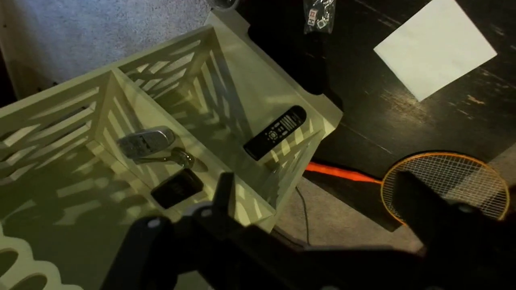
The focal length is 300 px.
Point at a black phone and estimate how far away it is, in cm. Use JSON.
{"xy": [177, 187], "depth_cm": 57.4}
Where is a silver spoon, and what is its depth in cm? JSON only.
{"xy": [182, 158], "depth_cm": 53.0}
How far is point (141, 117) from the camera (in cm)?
53.7
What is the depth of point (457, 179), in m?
0.782
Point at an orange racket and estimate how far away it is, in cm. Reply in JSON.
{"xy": [447, 173], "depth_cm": 78.3}
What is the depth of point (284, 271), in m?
0.078
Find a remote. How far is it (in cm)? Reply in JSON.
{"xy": [276, 131], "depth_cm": 78.7}
